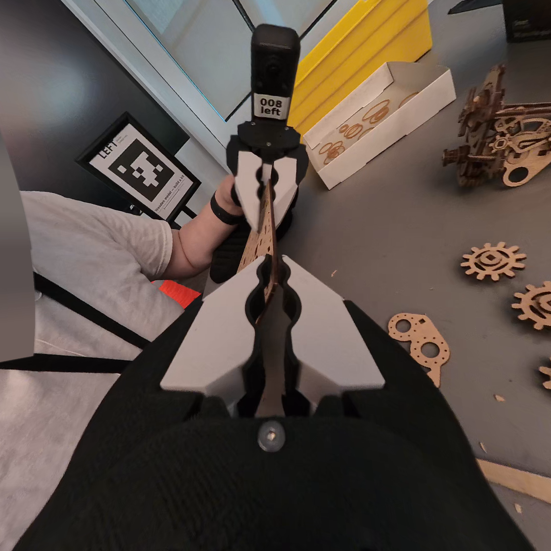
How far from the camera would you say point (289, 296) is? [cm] I'd say 10.1 cm.
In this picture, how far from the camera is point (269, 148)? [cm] Looks like 25.7 cm.
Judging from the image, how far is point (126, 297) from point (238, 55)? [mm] I'd say 2800 mm.
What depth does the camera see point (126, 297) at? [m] About 0.336 m.
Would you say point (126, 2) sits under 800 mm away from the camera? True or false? False.
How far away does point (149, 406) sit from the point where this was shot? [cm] I'd say 6.0 cm.
